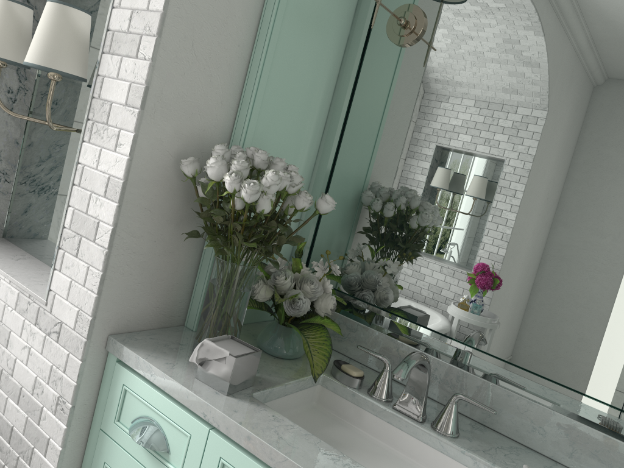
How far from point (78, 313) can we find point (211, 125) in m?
0.68

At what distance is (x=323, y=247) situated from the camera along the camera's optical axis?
80.7 inches

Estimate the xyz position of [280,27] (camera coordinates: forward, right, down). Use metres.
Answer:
(1.74, -0.10, -0.59)

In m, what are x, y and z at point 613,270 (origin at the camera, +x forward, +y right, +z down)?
(1.50, 0.84, 0.17)

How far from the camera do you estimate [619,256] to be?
1.50m

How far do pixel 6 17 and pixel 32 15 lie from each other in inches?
3.9

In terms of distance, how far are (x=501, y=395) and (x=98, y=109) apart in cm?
147

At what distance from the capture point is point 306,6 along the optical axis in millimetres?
1813

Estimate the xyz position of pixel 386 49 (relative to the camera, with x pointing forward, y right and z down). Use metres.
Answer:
(1.96, 0.27, -0.59)

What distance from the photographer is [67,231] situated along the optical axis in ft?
5.33

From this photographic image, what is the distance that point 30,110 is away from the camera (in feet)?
7.08

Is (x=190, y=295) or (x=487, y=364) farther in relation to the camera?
(x=190, y=295)

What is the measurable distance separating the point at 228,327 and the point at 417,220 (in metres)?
0.73

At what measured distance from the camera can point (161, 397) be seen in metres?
1.45

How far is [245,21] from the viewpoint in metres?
1.69

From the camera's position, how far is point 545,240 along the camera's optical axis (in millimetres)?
1608

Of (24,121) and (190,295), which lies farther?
(24,121)

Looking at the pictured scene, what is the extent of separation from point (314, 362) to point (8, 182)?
145 cm

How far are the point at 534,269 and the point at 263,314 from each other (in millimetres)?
994

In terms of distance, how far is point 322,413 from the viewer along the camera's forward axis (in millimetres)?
1700

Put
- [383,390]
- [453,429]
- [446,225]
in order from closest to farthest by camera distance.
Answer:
[453,429] → [383,390] → [446,225]

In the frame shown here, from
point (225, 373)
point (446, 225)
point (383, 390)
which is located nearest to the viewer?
point (225, 373)
